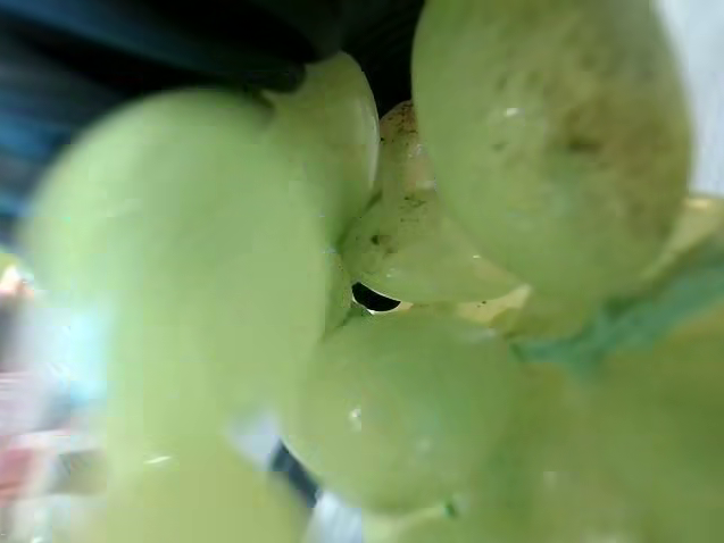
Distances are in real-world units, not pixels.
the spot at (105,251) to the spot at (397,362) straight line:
67 mm
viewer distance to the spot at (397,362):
83 mm
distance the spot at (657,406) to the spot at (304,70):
105 mm
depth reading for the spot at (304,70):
75 mm
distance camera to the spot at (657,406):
82 mm
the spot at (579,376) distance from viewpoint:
89 mm
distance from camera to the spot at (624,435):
82 mm
